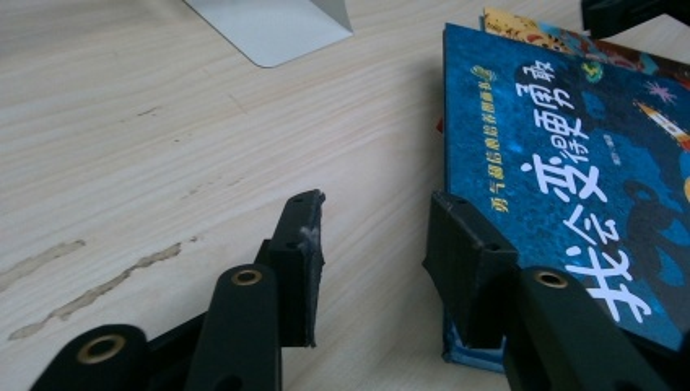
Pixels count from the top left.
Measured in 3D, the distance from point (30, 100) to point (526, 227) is 243 mm.
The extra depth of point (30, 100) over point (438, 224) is 79 mm.
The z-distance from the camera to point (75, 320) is 128 mm.
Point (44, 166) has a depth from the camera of 159 mm.
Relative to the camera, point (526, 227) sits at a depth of 140 mm.
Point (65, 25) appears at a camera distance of 214 mm.
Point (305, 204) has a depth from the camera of 97 mm.
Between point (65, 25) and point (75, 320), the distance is 186 mm.
